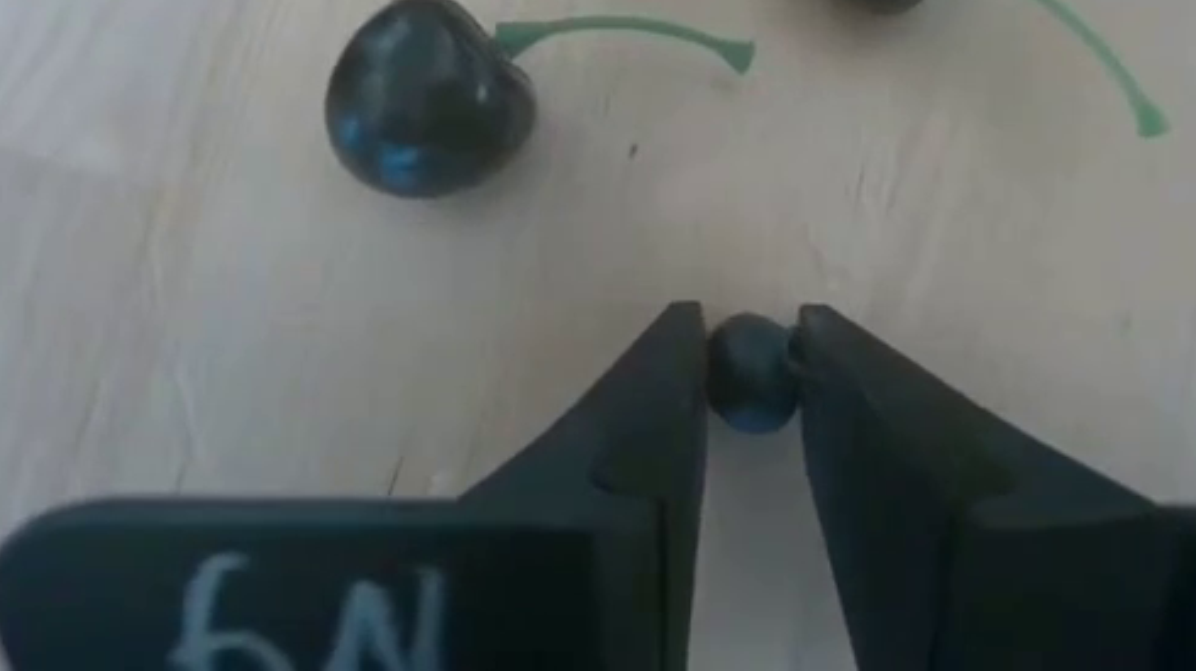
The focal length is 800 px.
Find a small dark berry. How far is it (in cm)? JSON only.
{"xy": [750, 372], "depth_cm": 9.9}
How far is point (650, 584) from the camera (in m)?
0.06
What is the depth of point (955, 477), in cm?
6.4
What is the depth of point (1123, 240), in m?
0.11
